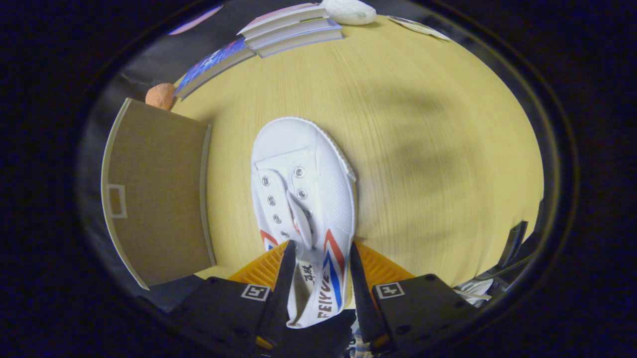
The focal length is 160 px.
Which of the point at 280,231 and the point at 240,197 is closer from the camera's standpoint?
the point at 280,231

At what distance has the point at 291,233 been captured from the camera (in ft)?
0.47

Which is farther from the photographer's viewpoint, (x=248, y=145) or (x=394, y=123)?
(x=248, y=145)

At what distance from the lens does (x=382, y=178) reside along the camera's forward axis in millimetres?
165

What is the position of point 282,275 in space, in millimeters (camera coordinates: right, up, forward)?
(-27, -68, 89)

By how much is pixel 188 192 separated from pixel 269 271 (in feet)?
0.63

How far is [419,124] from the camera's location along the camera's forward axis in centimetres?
15.2

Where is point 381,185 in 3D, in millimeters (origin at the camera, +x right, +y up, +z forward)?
(62, 1, 166)

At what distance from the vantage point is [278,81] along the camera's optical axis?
0.636 feet

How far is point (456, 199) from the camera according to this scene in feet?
0.47

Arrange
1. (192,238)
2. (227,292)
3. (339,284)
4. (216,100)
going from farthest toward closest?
(216,100), (192,238), (339,284), (227,292)

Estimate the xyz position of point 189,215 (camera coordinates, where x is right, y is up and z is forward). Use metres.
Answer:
(-0.197, -0.050, 0.178)

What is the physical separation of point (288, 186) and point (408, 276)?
126 millimetres

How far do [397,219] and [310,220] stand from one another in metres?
0.09

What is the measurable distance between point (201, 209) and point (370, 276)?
251mm

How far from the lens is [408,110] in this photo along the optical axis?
0.15 m

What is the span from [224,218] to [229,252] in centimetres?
6.7

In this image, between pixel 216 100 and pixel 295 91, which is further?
pixel 216 100

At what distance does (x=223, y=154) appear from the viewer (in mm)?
211

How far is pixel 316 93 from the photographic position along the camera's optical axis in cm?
18.1

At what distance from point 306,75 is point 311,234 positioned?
0.777ft

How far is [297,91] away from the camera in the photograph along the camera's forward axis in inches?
7.36

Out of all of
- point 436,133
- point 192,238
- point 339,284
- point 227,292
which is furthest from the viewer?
point 192,238
